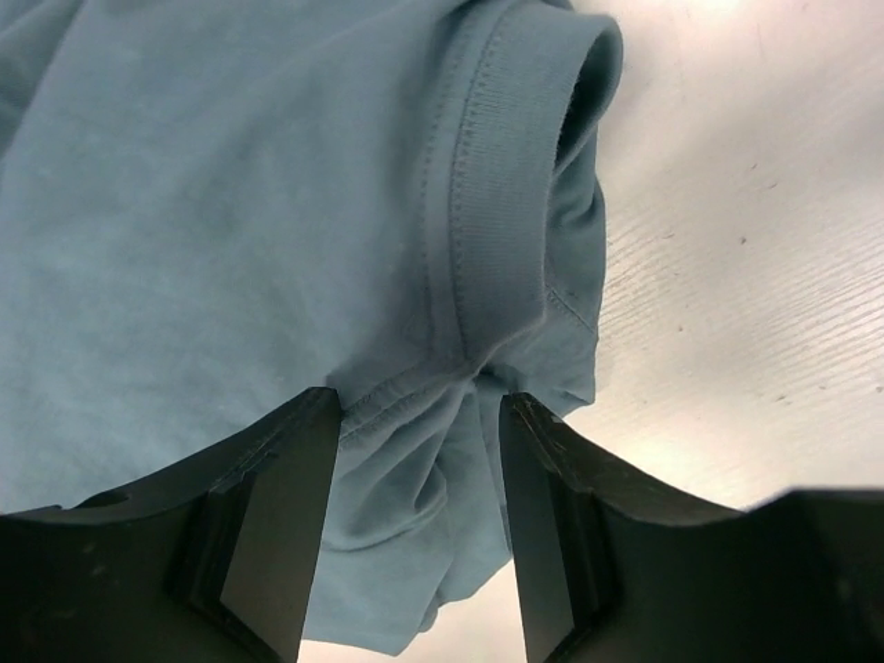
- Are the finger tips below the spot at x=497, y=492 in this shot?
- No.
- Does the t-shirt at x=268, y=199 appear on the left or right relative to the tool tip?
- Left.
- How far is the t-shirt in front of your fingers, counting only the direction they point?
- 1.2 inches.
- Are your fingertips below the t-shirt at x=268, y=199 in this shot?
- Yes.
